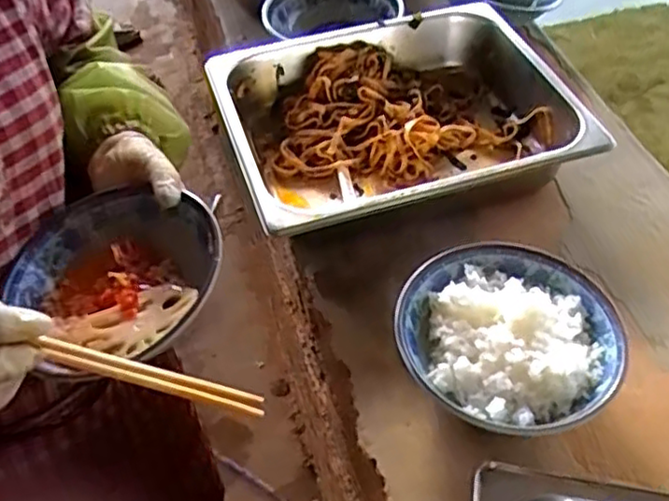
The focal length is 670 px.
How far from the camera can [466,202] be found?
63.9 centimetres

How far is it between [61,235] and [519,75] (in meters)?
0.469

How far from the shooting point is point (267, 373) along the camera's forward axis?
5.023 feet

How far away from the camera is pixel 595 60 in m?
1.586

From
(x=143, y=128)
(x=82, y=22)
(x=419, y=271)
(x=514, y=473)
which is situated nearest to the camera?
(x=514, y=473)

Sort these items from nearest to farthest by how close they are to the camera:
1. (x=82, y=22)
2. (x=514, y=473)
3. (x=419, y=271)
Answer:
1. (x=514, y=473)
2. (x=419, y=271)
3. (x=82, y=22)

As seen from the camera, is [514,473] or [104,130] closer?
[514,473]

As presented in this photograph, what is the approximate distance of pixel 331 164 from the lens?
67.0cm

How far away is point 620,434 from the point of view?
48.4 centimetres

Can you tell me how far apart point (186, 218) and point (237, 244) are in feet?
4.083

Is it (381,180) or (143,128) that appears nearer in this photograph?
(143,128)

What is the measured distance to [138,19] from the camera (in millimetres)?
2459

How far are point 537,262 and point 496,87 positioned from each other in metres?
0.270

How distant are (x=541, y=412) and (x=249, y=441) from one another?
1036 millimetres

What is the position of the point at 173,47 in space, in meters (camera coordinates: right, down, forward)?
(-0.537, -0.677, 2.242)

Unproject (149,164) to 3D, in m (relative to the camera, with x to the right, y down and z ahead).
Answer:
(-0.139, -0.065, 0.508)

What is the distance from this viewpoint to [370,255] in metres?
0.612

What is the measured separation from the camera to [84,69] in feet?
1.932

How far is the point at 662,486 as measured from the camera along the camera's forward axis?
458 mm

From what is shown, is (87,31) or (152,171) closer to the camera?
(152,171)

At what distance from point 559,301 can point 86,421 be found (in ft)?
1.388

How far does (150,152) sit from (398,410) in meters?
0.274

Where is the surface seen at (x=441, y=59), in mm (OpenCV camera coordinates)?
(121, -216, 761)
